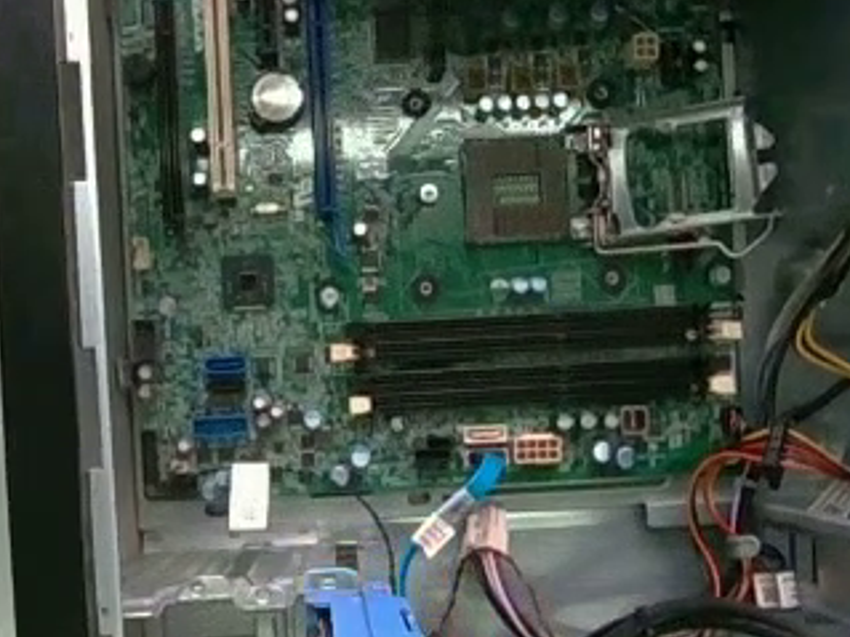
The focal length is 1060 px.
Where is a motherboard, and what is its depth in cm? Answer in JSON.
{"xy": [440, 177], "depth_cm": 42.4}
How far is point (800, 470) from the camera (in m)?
0.39
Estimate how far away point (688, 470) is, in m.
0.42
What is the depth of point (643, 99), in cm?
42.2
